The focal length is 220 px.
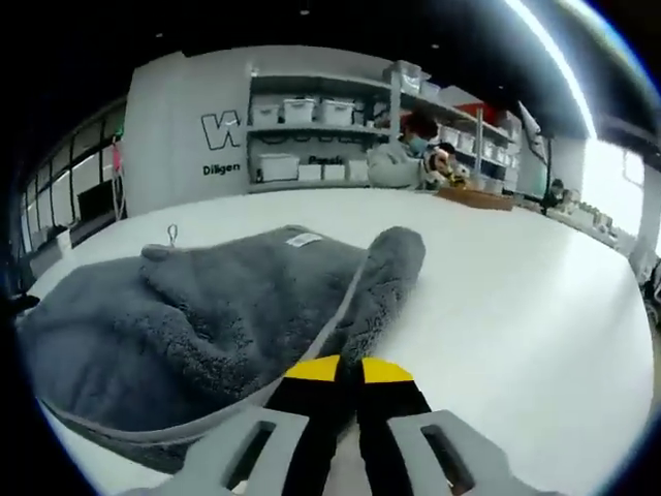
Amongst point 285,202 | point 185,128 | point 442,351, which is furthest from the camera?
point 185,128

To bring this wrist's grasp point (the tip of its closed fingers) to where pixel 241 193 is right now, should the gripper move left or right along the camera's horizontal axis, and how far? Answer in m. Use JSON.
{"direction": "left", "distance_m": 1.227}

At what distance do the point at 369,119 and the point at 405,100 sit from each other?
55.2 cm

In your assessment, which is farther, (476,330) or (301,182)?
(301,182)

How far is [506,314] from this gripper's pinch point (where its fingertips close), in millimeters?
165

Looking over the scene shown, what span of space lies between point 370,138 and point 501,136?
2486mm

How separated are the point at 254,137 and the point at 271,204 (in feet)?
6.777

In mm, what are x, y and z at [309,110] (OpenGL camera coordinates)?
(-311, 1347, -1648)

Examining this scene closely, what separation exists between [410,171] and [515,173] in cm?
384.0

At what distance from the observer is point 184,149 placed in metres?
1.819

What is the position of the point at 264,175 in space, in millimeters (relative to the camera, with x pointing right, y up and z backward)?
(-792, 837, -2001)

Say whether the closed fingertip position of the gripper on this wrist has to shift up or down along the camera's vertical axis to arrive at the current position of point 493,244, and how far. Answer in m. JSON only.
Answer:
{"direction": "up", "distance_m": 0.083}

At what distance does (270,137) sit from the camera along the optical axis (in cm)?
217.2

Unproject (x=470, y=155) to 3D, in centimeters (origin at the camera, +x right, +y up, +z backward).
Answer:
(186.4, 150.6, -257.0)

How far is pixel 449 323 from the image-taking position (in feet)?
0.565

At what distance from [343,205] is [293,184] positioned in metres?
1.626

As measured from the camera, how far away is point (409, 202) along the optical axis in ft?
2.430

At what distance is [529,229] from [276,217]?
2.503 feet

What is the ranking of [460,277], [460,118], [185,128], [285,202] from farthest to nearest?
1. [460,118]
2. [185,128]
3. [285,202]
4. [460,277]

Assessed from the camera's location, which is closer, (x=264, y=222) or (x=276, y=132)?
(x=264, y=222)

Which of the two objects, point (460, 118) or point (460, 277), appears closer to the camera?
point (460, 277)

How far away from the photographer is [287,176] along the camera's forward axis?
2.095 metres

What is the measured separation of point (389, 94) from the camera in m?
2.031

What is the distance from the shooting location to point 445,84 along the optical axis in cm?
252.5

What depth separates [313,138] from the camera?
2357 millimetres

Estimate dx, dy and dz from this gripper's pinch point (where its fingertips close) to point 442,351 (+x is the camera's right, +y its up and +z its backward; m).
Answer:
(0.063, -0.015, -0.015)

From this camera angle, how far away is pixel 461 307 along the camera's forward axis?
19.3 cm
